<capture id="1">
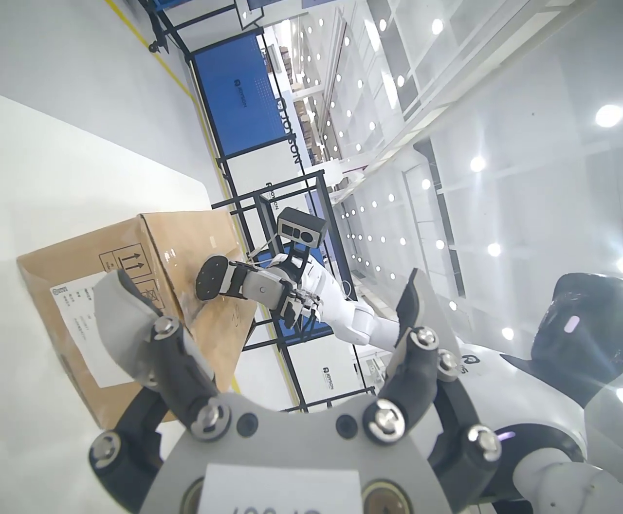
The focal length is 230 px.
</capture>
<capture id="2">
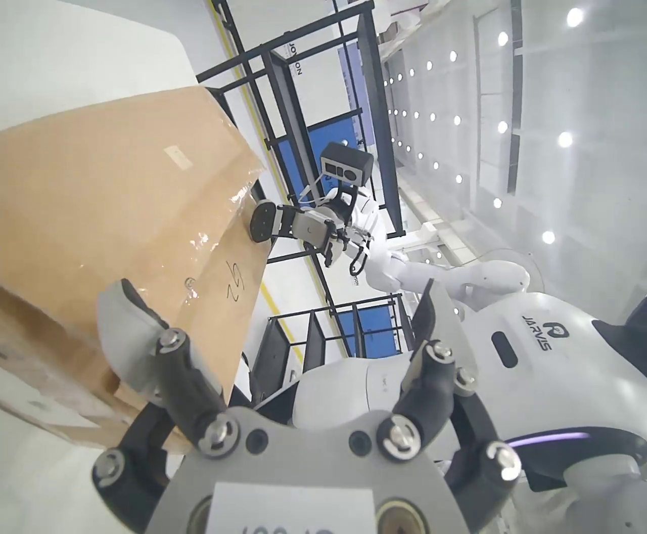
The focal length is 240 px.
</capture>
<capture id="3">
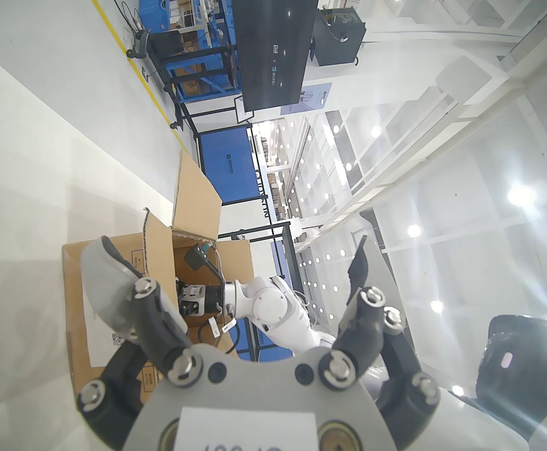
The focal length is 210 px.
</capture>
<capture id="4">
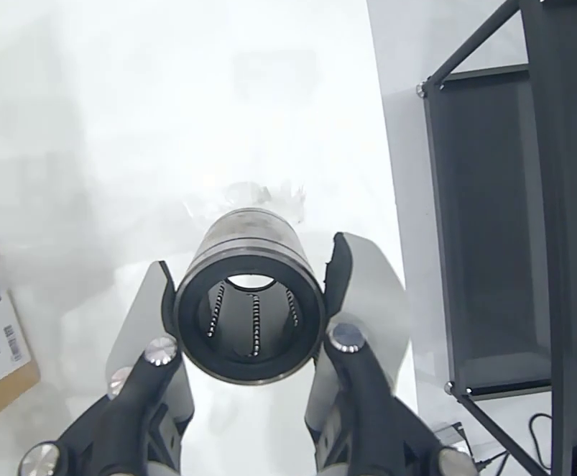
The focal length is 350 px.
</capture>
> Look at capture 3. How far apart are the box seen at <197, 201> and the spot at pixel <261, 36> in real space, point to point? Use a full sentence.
The real-world distance between the box seen at <197, 201> and the spot at pixel <261, 36> is approximately 8.1 ft.
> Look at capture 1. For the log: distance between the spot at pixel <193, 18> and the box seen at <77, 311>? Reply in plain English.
Straight-line distance, the spot at pixel <193, 18> to the box seen at <77, 311>: 12.1 ft.
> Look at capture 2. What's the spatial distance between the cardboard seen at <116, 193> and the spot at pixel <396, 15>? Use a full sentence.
Measured in 3D, the distance from the cardboard seen at <116, 193> to the spot at pixel <396, 15> is 19.5 ft.
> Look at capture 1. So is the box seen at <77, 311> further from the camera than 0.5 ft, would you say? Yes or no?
yes
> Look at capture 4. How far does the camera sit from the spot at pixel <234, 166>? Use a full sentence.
Relative to the camera, the spot at pixel <234, 166> sits at a depth of 1.0 ft.
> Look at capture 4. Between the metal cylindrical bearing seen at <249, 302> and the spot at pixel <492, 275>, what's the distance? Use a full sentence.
Between the metal cylindrical bearing seen at <249, 302> and the spot at pixel <492, 275>, the distance is 3.1 ft.
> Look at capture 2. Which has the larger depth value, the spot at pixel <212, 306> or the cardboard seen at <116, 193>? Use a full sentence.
Looking at the spot at pixel <212, 306> and the cardboard seen at <116, 193>, the one further back is the spot at pixel <212, 306>.
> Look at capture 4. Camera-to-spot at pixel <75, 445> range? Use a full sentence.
The camera sees the spot at pixel <75, 445> at a depth of 0.2 ft.
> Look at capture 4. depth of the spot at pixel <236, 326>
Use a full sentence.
The camera is separated from the spot at pixel <236, 326> by 0.4 ft.
